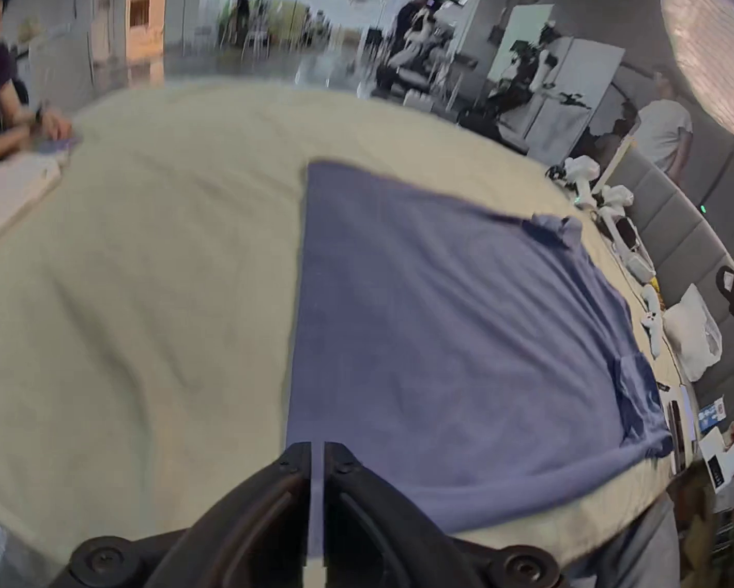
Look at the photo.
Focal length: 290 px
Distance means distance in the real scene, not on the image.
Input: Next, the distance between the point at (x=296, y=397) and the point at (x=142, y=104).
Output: 80.1 cm
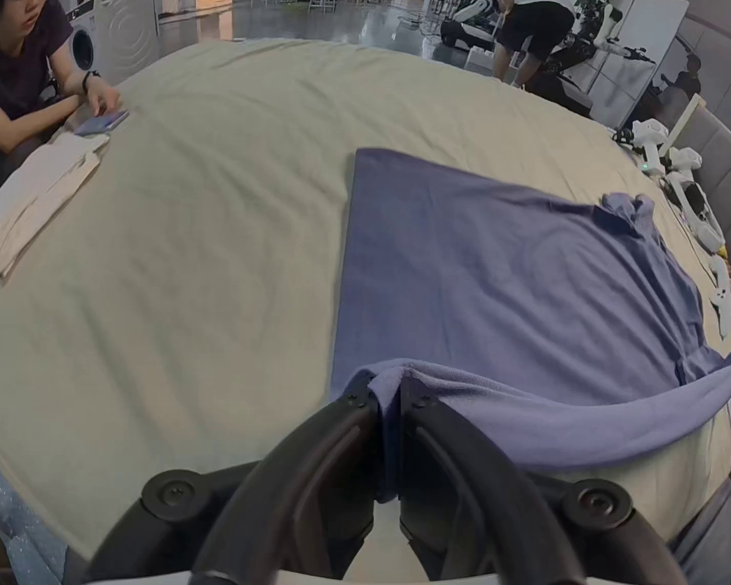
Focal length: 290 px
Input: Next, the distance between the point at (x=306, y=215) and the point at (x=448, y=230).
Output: 15.3 cm
